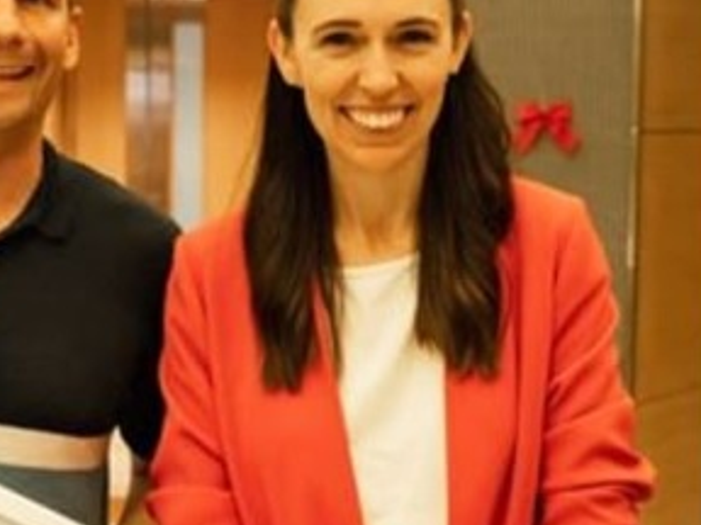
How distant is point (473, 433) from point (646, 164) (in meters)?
4.42

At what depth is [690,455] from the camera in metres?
6.72

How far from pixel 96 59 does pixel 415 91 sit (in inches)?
280

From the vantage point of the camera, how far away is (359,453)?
2.03 metres

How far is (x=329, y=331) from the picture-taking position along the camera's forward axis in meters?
2.06

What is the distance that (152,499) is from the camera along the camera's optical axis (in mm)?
2088

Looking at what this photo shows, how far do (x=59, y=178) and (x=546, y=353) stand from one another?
0.54 meters

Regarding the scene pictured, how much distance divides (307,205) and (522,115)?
168 inches

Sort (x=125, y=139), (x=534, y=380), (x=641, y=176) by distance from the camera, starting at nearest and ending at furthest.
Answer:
1. (x=534, y=380)
2. (x=641, y=176)
3. (x=125, y=139)

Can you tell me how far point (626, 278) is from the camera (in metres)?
6.32

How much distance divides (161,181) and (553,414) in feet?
23.5

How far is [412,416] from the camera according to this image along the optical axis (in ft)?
6.70

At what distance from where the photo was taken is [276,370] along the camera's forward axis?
2.03 m

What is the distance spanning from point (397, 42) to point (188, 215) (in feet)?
23.8

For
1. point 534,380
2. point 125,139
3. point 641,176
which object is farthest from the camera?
point 125,139

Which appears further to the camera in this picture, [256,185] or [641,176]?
[641,176]

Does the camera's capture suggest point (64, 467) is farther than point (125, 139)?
No

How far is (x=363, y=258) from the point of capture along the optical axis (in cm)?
211

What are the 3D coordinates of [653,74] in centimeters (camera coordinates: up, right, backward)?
(56, 90, -635)

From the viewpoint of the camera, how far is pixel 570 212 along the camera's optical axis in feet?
7.00

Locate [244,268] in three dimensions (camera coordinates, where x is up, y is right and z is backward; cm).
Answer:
(-1, -11, -210)

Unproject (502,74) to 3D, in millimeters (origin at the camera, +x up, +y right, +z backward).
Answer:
(561, 452, -6340)

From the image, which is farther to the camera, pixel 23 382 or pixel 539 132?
pixel 539 132
